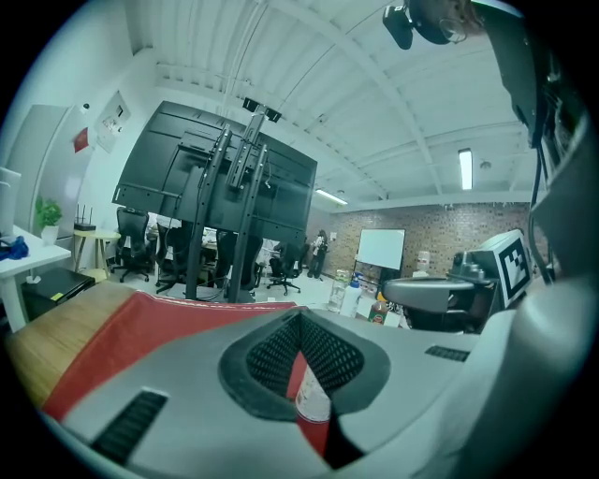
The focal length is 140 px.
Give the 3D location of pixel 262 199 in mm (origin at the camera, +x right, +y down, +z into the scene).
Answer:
(-229, -238, 849)

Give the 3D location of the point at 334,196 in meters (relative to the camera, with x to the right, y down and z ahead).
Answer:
(1.151, -1.341, 4.447)

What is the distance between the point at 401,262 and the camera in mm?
2807

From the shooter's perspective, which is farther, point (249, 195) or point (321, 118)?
point (321, 118)

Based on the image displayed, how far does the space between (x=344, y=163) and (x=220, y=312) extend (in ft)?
11.346

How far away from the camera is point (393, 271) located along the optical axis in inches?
119.28

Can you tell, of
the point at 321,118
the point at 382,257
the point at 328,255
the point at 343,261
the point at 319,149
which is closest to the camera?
the point at 321,118

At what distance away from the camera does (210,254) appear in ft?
7.904

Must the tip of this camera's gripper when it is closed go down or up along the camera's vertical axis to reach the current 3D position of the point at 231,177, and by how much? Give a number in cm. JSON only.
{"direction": "up", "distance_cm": 37.1}

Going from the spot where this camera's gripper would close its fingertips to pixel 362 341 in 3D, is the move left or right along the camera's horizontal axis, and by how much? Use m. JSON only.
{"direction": "right", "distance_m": 0.022}

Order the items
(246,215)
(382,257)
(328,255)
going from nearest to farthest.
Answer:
(246,215), (382,257), (328,255)

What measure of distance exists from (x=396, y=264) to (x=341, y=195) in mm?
2894

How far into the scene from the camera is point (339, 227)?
217.83 inches

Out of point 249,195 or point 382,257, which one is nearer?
point 249,195

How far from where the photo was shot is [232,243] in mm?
1500

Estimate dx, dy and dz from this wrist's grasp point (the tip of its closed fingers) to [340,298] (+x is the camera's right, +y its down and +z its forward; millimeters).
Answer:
(173, 218, 474)

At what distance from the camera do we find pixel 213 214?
679 mm

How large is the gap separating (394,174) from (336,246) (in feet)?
10.757

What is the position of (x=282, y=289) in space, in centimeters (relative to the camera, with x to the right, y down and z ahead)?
(-37.0, 111.9, 293.5)

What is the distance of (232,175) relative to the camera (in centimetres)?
66.7

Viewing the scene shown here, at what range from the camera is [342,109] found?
64.83 inches

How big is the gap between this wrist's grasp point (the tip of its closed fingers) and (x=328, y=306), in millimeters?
587

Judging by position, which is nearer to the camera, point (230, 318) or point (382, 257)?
point (230, 318)

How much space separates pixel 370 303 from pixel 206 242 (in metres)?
3.385

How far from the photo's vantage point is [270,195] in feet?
2.888

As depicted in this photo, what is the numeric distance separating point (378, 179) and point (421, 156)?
1415 mm

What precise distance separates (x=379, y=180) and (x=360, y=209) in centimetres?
142.2
